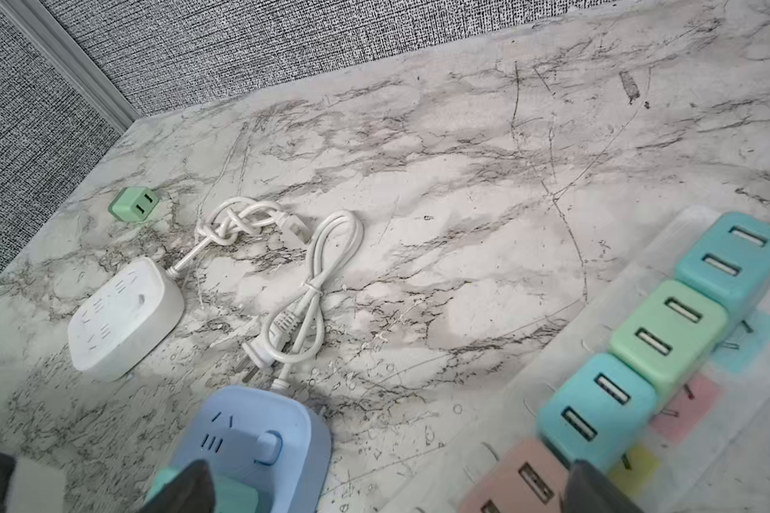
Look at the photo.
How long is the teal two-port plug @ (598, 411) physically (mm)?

42 mm

